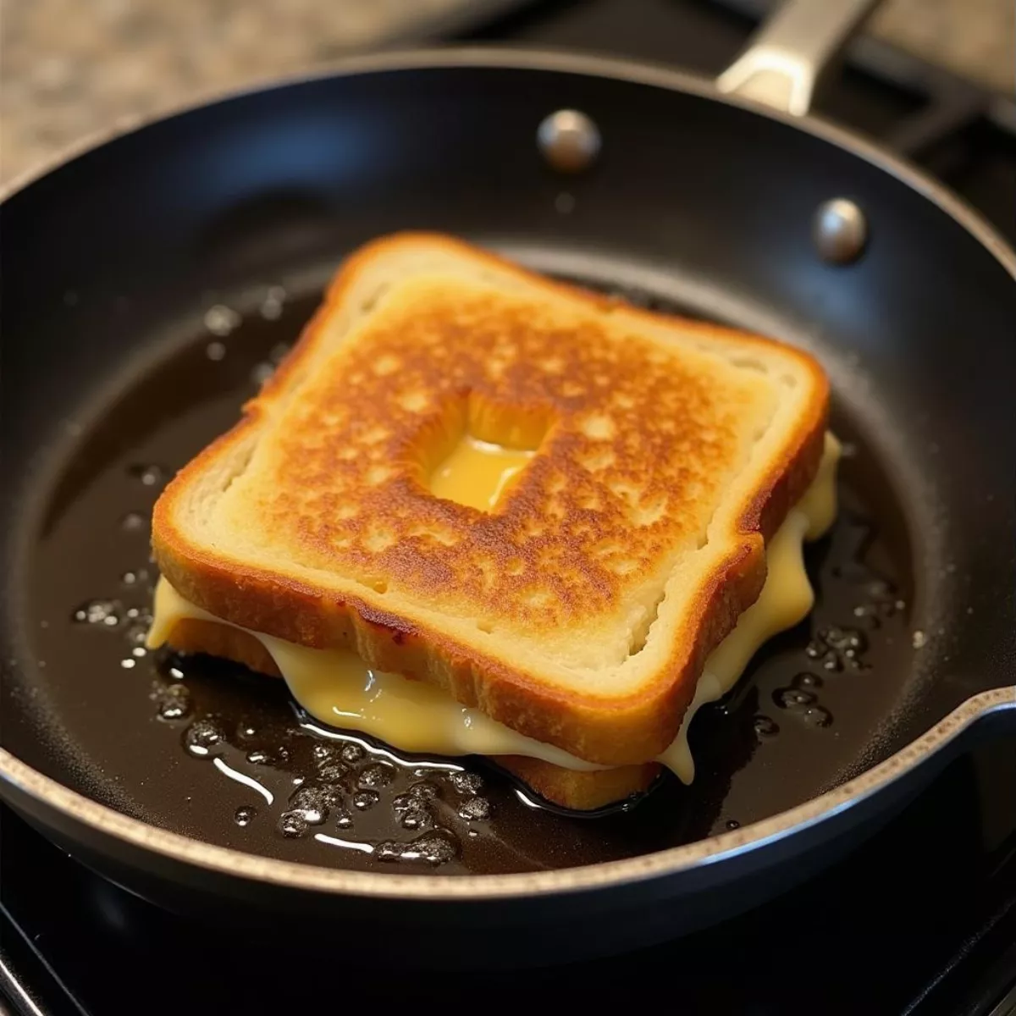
Input: What width must the gripper clear to close on the sandwich top slice located at (501, 518) (millimetres)?
Output: About 104 mm.
Input: What width must the gripper clear to close on the rivet on pan located at (839, 230) (millimetres)?
Output: About 14 mm.
Input: The sandwich top slice located at (501, 518) and the rivet on pan located at (839, 230): which of them is farther from the lens?
Output: The rivet on pan.
Input: The melted cheese located at (478, 733), length end to end (millimetres)?
Output: About 130 mm.
